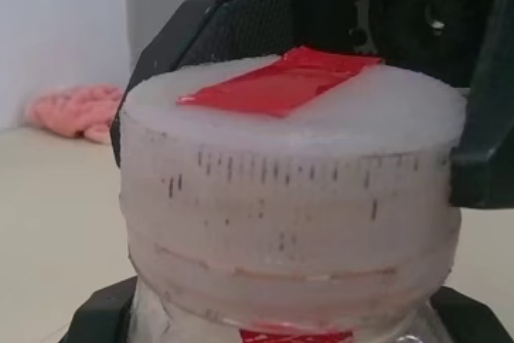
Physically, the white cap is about 4 cm in length.
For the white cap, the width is 2 cm.
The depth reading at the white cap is 6 cm.
